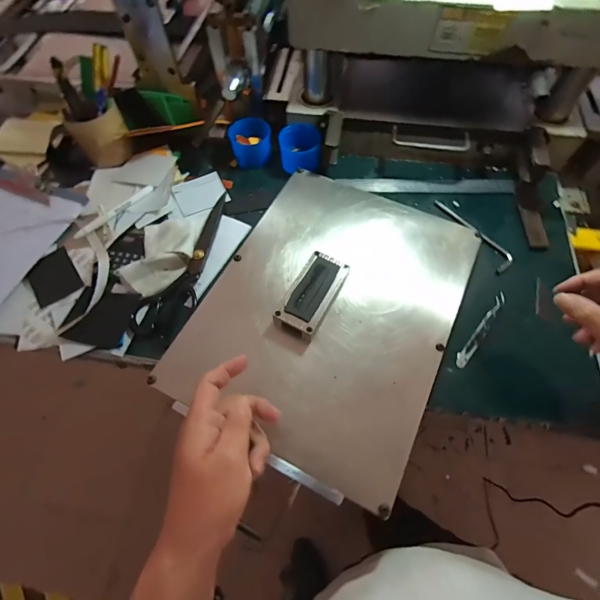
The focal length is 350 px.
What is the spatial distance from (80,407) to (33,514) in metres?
0.378

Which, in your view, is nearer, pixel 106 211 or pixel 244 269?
pixel 244 269

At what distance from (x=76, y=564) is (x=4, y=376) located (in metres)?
0.734

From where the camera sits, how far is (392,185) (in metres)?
0.561

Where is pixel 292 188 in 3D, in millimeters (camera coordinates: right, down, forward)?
(-11, -166, 513)

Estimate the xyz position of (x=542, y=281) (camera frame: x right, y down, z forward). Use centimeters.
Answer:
(32.8, -2.5, 46.9)

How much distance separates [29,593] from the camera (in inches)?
41.66

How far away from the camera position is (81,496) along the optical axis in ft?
4.420

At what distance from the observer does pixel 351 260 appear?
466 mm

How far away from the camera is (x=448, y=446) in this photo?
1.203m

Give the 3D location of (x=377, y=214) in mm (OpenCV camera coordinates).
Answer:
(112, -123, 497)

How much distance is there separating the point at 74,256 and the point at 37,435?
3.950 feet

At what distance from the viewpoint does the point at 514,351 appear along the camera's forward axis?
47.0cm

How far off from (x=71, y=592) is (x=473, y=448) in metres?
1.535

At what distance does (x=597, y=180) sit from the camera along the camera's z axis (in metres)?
0.577

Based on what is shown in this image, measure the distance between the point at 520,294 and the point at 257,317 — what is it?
350 millimetres

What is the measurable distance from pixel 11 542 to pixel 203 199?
1.403m

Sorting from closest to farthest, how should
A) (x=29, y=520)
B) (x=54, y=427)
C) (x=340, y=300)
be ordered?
1. (x=340, y=300)
2. (x=29, y=520)
3. (x=54, y=427)

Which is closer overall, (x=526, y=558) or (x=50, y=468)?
(x=526, y=558)

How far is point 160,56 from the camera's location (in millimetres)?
531

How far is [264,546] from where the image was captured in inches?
40.70

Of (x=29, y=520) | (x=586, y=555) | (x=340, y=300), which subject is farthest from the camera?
(x=29, y=520)
